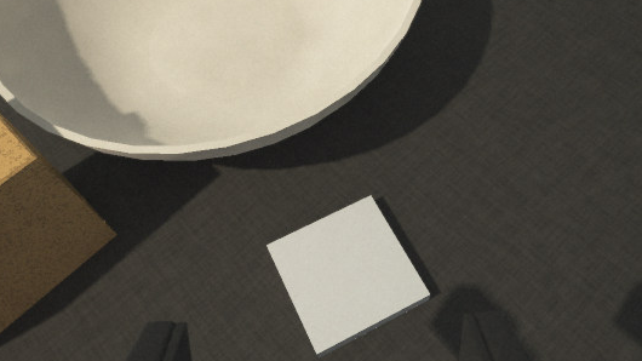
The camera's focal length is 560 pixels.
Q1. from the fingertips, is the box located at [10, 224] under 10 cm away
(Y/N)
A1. N

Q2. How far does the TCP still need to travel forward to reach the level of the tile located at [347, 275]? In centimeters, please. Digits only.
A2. 8.3

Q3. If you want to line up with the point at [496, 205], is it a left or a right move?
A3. right

